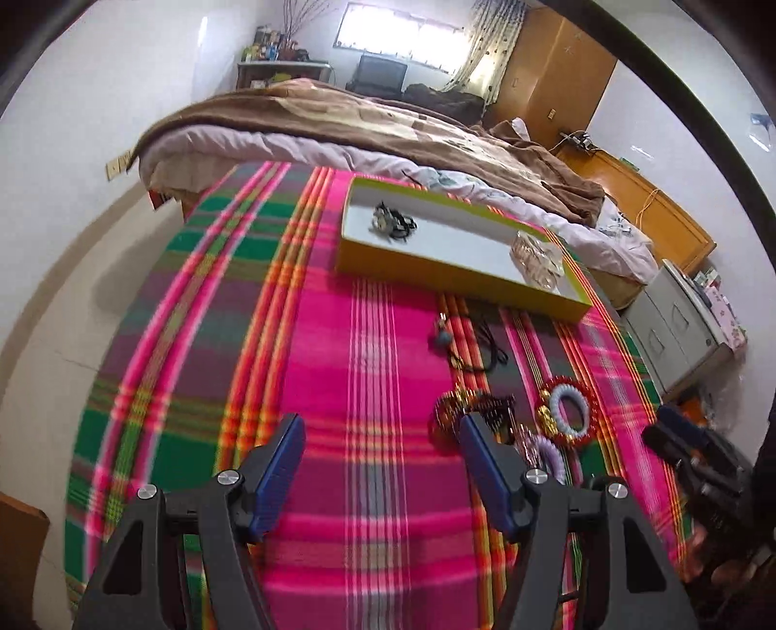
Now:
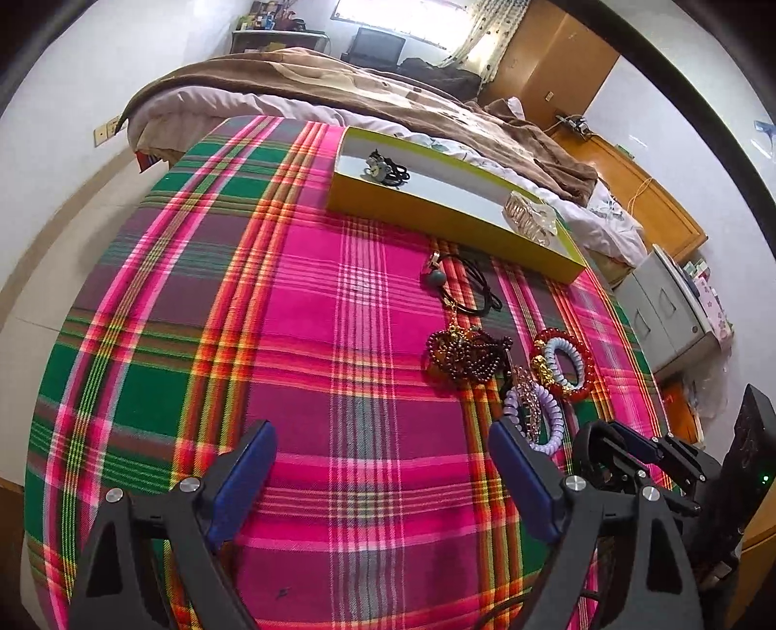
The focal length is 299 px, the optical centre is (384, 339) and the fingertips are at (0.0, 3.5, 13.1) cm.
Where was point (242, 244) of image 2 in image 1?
[257, 314]
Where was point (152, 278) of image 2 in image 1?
[174, 349]
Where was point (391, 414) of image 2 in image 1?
[400, 477]
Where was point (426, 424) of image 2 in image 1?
[432, 483]
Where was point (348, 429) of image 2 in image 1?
[361, 491]
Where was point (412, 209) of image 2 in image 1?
[419, 268]
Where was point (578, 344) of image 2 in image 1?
[584, 388]
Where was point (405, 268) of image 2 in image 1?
[413, 330]
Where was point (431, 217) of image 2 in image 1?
[438, 274]
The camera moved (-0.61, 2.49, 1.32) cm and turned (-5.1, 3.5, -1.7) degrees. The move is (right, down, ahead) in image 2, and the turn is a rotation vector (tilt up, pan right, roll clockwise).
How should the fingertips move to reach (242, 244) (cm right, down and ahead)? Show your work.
Match in image 1: (257, 314)
Lens distortion: too large to triangulate
Depth: about 17.3 cm
Right of the camera: about -9.3 cm
Down from the camera: about -6.2 cm
Offset = (right, down, depth) - fingertips = (-9.3, -6.2, 17.3) - (0.0, 3.5, 13.1) = (-9.3, -9.7, 4.2) cm
Is that point where the fingertips would close? no
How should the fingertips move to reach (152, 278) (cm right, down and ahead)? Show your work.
Match in image 1: (174, 349)
Lens distortion: too large to triangulate
Depth: about 13.6 cm
Right of the camera: about -13.9 cm
Down from the camera: about -3.6 cm
Offset = (right, down, depth) - fingertips = (-13.9, -3.6, 13.6) - (0.0, 3.5, 13.1) = (-13.9, -7.1, 0.5) cm
Is that point where the fingertips would close? no
